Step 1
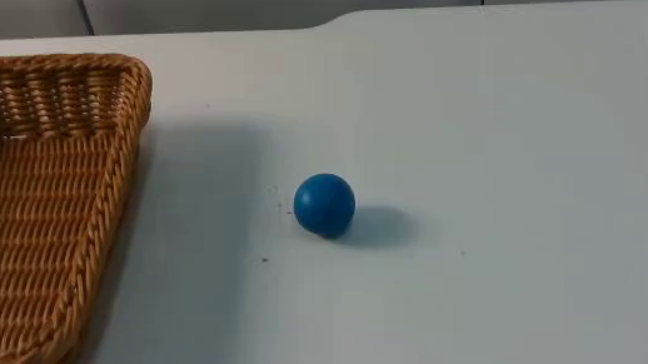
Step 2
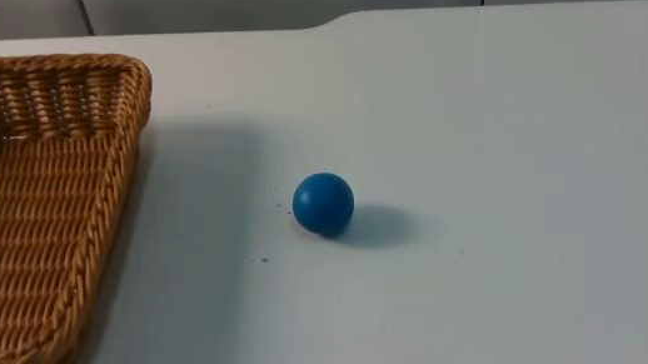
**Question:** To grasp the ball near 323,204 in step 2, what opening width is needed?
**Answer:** 4.2 centimetres.

